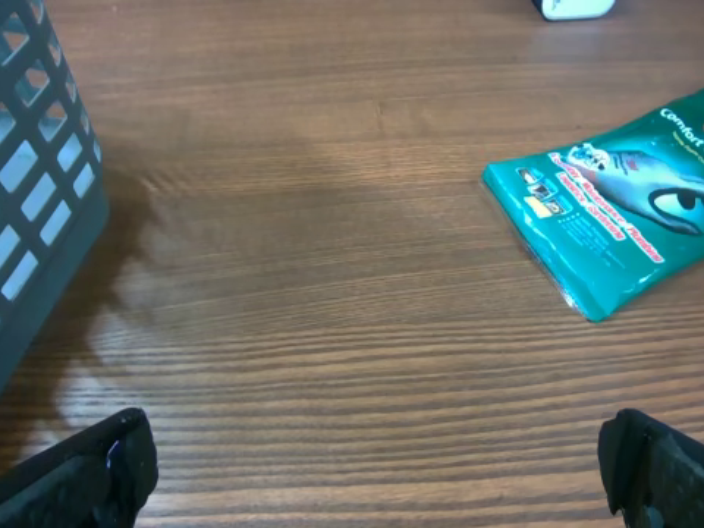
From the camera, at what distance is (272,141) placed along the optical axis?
1.306 feet

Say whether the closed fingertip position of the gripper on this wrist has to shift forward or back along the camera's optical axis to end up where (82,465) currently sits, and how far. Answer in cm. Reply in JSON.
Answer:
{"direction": "back", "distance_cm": 1.9}

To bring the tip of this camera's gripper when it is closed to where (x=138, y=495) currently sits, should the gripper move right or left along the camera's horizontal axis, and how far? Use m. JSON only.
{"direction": "left", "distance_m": 0.046}

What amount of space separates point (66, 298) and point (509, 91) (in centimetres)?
39.7

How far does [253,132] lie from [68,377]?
22.7cm

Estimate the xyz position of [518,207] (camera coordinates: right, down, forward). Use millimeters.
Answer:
(123, -41, 341)

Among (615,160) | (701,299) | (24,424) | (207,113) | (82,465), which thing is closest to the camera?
(82,465)

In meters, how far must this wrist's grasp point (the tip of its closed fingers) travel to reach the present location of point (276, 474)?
0.185

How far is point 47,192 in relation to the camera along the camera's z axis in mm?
272

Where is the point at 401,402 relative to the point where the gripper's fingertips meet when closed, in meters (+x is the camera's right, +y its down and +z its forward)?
(0.023, 0.047, 0.181)

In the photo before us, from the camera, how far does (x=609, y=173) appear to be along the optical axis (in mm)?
359

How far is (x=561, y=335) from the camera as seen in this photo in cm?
29.8

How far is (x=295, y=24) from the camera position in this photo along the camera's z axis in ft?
1.626

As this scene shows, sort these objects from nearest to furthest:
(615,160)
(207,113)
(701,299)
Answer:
1. (701,299)
2. (615,160)
3. (207,113)

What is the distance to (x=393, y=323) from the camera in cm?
30.5

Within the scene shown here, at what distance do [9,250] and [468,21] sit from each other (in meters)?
0.466

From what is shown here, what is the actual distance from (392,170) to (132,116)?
0.227m

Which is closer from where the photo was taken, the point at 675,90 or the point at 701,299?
the point at 701,299

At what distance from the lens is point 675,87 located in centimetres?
44.2

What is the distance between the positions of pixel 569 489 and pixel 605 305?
11.9 cm

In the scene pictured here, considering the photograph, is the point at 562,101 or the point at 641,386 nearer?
the point at 641,386

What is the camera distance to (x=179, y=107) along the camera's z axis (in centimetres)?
42.2

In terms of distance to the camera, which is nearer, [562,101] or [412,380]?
[412,380]

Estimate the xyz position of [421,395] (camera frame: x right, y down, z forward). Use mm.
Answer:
(42, 78, 279)

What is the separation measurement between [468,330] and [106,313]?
9.06 inches

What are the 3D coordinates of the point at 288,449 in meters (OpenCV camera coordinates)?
(-0.034, 0.102, 0.263)

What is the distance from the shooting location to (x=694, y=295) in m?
0.313
